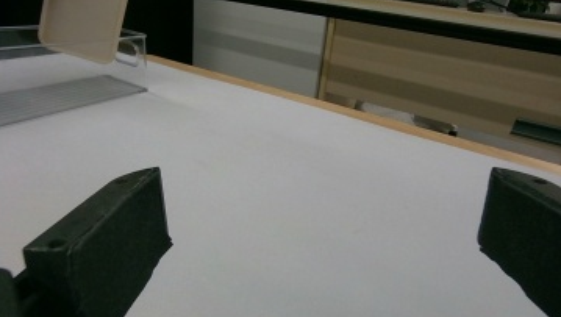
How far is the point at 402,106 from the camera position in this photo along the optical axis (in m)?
1.439

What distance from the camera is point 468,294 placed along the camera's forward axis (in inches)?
7.86

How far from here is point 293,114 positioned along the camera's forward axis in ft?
1.451

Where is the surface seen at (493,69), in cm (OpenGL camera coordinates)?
(77.2, 32.4, -120.0)

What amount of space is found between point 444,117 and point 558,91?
37.6 centimetres

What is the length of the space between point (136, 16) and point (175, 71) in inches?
42.76

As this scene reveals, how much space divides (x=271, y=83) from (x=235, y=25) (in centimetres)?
33.0

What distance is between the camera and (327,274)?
0.206 meters

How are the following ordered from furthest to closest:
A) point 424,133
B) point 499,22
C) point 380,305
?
point 499,22, point 424,133, point 380,305

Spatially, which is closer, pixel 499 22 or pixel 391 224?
pixel 391 224

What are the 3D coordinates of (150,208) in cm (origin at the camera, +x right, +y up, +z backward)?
(-3.1, -1.2, -8.2)

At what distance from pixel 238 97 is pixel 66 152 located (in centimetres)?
23.3

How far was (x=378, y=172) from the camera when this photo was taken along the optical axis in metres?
0.325

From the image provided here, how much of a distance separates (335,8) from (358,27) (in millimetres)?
314

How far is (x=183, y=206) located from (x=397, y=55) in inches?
51.62

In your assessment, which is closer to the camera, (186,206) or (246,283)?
(246,283)

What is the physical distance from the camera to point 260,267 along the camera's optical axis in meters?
0.207

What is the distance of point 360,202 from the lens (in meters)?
0.278

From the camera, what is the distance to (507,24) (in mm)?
1112

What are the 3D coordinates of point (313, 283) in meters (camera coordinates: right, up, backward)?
(0.019, -0.073, -0.198)

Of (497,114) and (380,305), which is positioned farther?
(497,114)

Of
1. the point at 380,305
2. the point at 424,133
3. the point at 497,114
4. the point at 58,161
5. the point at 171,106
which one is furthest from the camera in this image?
the point at 497,114

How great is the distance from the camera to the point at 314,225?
246 mm
